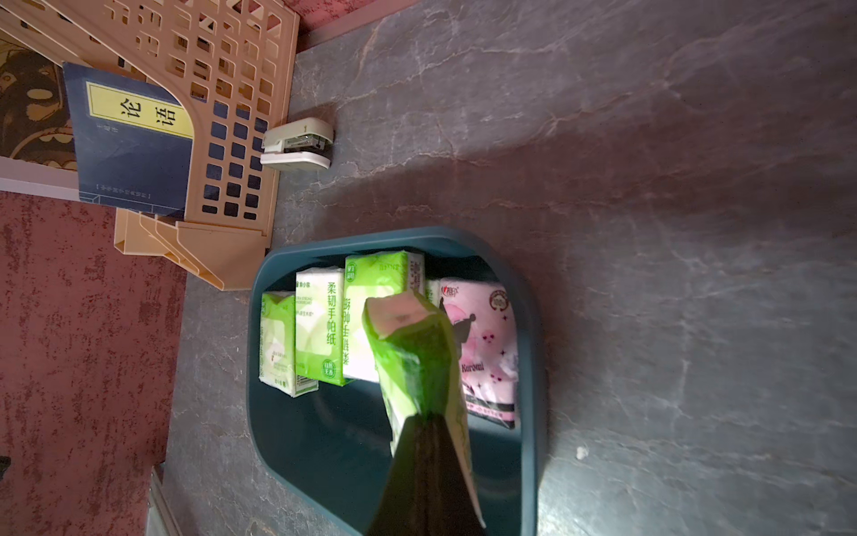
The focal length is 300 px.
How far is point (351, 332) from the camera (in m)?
0.19
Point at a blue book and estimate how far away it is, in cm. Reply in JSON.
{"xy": [132, 127], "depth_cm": 32.1}
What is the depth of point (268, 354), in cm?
24.9
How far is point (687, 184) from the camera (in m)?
0.15
